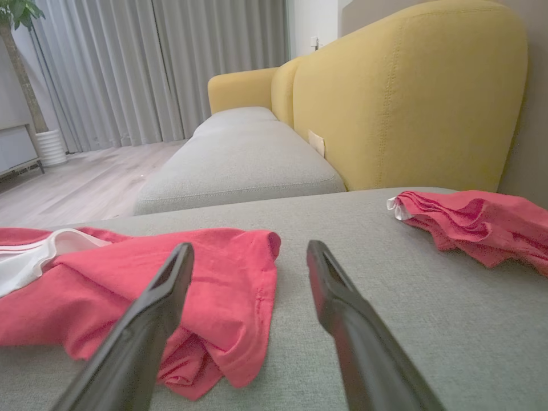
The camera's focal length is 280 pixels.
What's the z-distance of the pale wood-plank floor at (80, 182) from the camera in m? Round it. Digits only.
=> 2.2
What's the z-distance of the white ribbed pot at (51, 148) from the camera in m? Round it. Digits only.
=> 2.9
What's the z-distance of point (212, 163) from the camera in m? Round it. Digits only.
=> 0.8
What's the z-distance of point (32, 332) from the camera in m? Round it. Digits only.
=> 0.2
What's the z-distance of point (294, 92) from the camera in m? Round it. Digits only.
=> 1.6
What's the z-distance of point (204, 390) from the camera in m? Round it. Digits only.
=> 0.2
